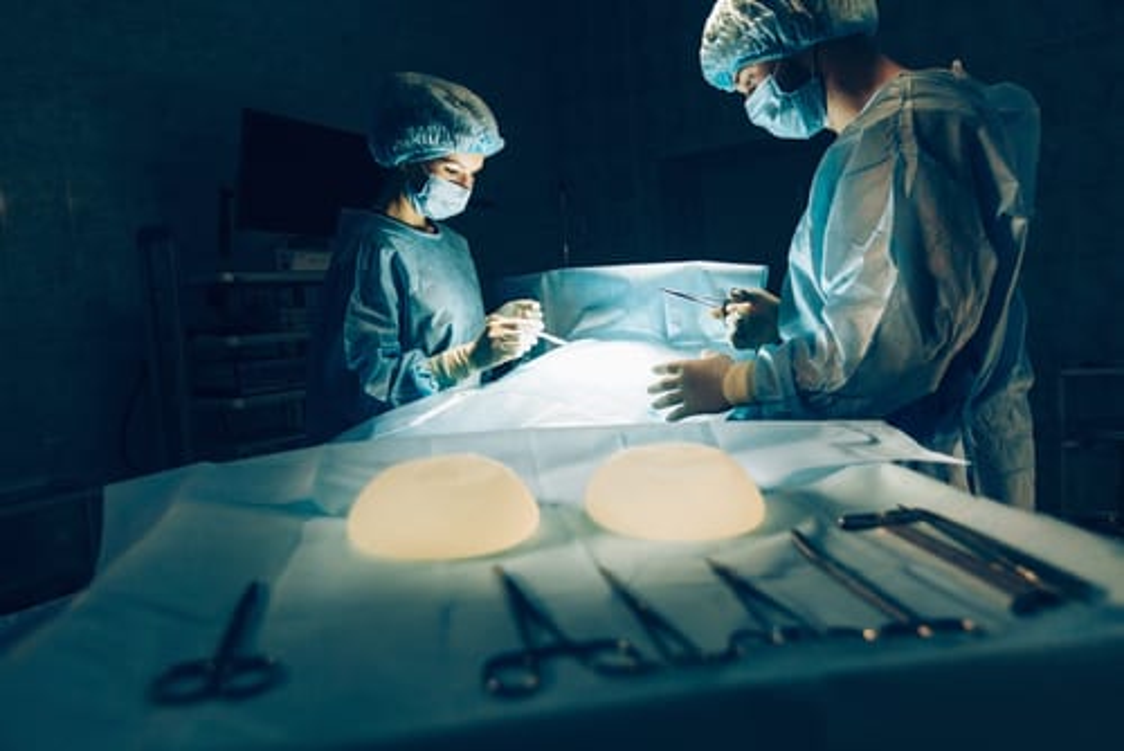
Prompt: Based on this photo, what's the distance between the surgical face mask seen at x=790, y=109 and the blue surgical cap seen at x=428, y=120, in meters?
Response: Around 0.822 meters.

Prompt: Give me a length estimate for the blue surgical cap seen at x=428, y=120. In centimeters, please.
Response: Around 27.2 centimeters.

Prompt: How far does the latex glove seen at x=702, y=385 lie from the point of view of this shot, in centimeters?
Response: Around 151.9 centimeters.

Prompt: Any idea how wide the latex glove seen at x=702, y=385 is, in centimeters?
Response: Around 8.4 centimeters.

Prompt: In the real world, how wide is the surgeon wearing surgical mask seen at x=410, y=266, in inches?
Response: Around 17.9 inches.

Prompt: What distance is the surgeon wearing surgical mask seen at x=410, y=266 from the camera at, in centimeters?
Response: Around 215.9 centimeters.

